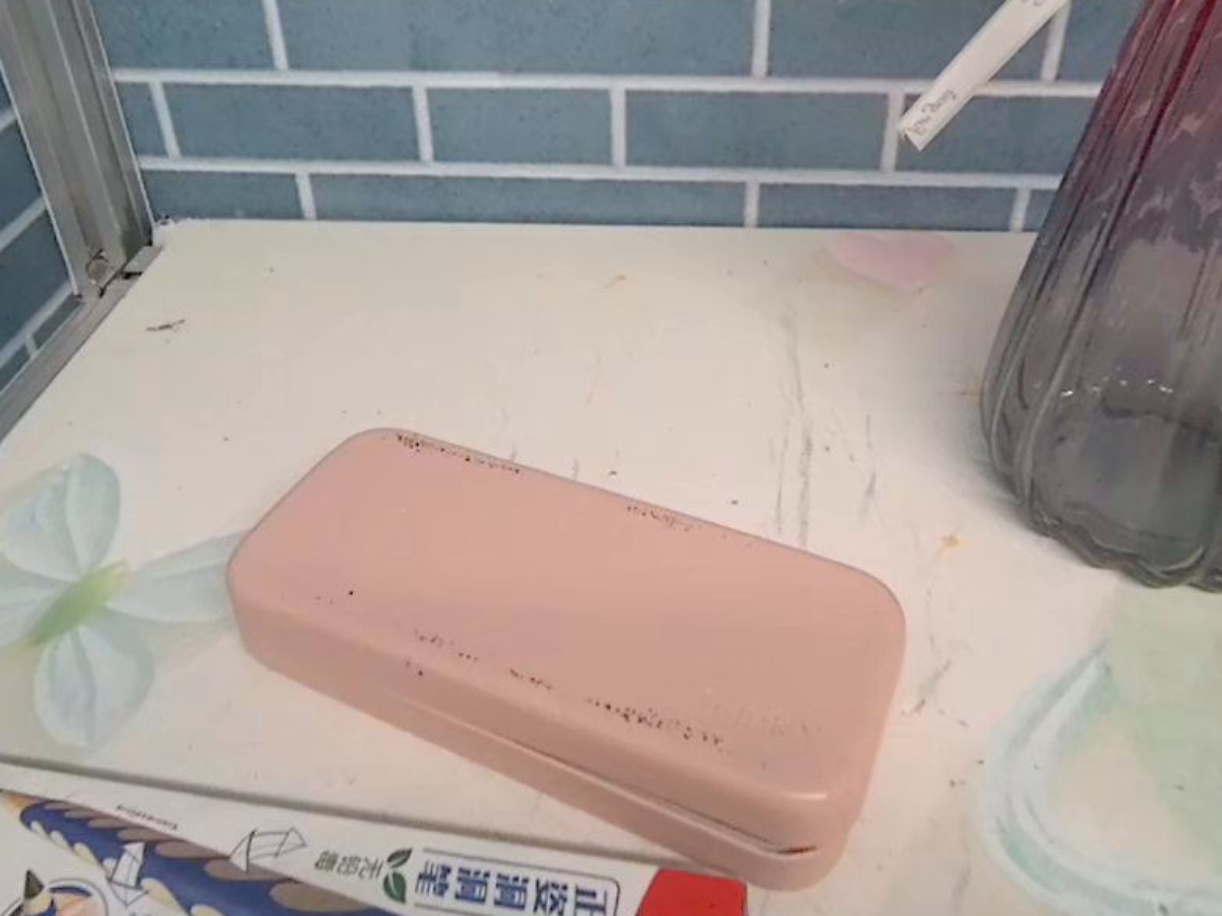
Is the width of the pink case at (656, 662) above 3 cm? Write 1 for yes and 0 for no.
1

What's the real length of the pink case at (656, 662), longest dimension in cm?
About 15.9 cm

